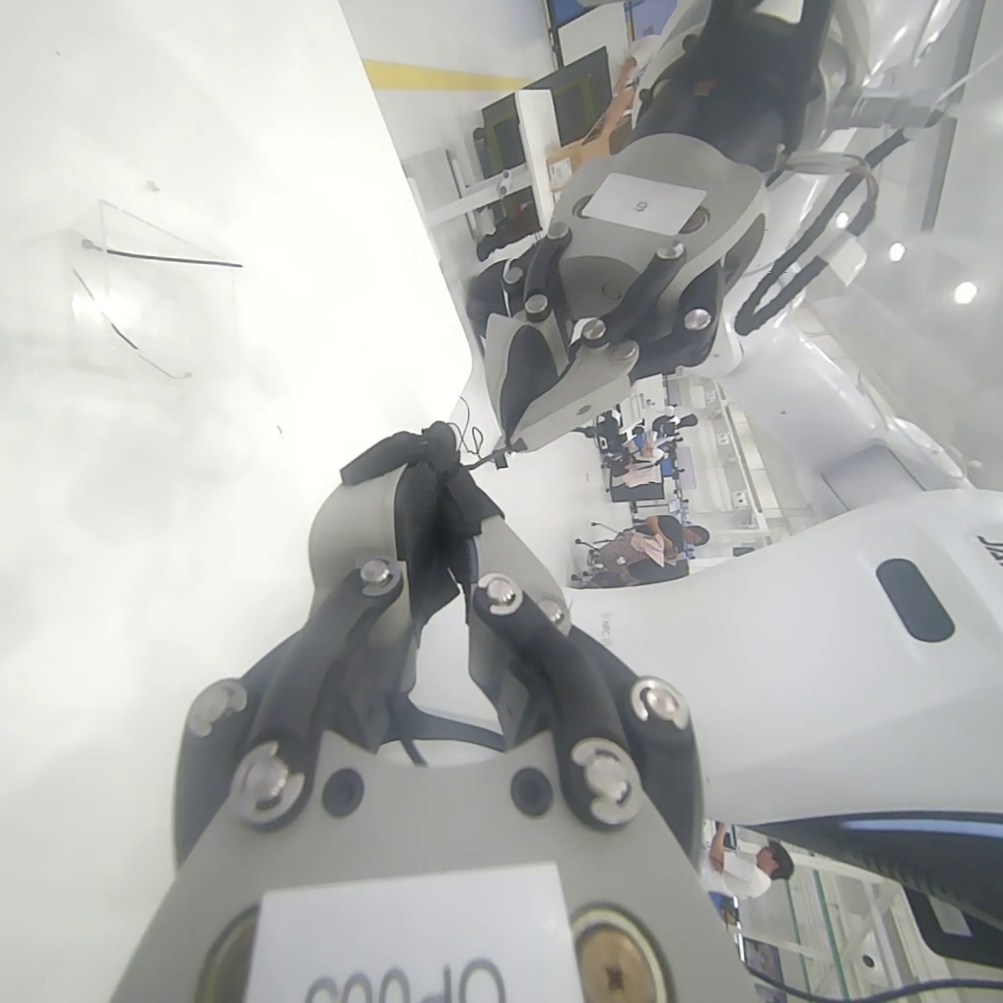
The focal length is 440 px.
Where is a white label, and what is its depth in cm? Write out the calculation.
Position in the image: (479, 936)
Edges: (257, 933), (569, 933)
Span in the image = 569 - 257 = 312 px
Real span ~ 3.5 cm
Distance from the camera = focal length * real span / span in the image = 440 * 3.5 / 312 = 4.9 cm
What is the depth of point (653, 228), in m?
0.175
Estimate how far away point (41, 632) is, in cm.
25.5
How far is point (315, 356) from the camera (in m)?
0.479
